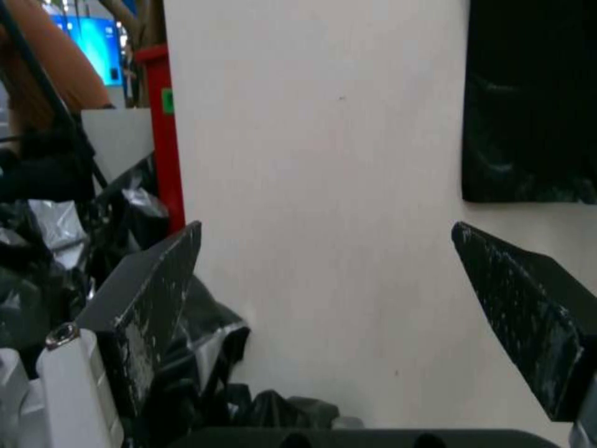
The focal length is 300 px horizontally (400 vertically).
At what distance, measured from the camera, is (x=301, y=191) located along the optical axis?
0.464m

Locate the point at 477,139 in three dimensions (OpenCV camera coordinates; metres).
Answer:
(0.221, -0.082, 0.375)

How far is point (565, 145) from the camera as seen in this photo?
343 mm

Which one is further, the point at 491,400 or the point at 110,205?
the point at 110,205

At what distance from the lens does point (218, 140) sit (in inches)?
19.11

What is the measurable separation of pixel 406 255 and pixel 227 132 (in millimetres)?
306

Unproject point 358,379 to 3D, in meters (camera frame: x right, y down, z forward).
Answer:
(0.099, 0.189, 0.507)

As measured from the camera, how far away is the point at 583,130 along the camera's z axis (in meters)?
0.333

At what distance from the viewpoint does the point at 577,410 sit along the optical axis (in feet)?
0.249

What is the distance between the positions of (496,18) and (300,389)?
49.5 centimetres

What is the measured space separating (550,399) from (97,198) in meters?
0.817

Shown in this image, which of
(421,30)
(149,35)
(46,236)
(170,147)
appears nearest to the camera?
(421,30)

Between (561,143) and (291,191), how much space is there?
0.338 metres

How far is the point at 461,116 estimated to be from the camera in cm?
38.2

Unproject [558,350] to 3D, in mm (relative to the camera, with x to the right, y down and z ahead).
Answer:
(65, 23, 75)

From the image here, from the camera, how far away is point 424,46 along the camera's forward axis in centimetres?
37.7

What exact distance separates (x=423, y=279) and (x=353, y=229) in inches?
4.46

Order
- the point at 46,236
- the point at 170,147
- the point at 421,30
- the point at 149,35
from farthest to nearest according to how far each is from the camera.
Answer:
the point at 149,35, the point at 170,147, the point at 46,236, the point at 421,30

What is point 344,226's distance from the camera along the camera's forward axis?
45.7 centimetres

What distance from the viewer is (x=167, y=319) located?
9.9cm

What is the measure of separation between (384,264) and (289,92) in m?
0.234

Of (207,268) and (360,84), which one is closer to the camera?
(360,84)
